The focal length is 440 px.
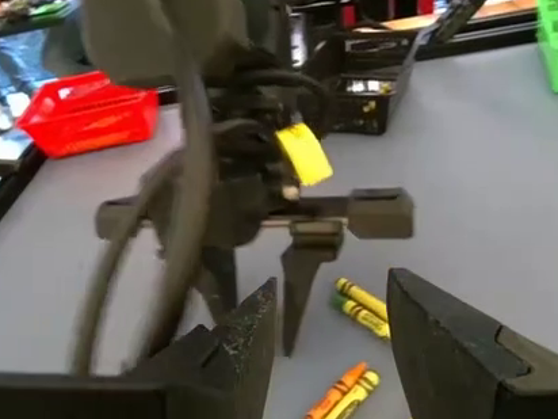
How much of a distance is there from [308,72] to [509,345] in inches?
18.51

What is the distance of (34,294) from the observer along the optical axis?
352 mm

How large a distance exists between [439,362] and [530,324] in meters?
0.223

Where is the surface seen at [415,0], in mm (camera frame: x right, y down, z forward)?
(263, -403, 846)

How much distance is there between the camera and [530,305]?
10.45 inches

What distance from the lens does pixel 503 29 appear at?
0.552 metres

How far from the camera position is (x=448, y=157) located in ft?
1.294

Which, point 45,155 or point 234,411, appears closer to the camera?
point 234,411

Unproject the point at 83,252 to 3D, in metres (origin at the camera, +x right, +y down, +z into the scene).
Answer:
(-0.171, 0.038, 0.383)

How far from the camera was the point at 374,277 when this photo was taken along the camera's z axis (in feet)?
1.002

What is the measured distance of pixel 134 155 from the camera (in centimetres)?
50.3

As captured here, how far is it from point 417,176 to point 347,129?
0.337 ft

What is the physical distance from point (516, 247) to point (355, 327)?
12.9 centimetres

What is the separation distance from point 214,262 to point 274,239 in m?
0.103

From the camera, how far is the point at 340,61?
55.5 centimetres

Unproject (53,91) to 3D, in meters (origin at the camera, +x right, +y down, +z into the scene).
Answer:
(-0.295, -0.154, 0.574)

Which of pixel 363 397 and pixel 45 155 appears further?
pixel 45 155

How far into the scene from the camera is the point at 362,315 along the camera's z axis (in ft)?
0.897

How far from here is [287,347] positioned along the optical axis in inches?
10.33

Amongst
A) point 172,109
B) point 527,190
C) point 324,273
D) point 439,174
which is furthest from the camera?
point 172,109

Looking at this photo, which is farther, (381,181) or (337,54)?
(337,54)

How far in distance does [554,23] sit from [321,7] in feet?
0.907

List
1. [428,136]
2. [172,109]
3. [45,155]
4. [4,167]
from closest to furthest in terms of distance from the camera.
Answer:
[428,136] < [4,167] < [45,155] < [172,109]
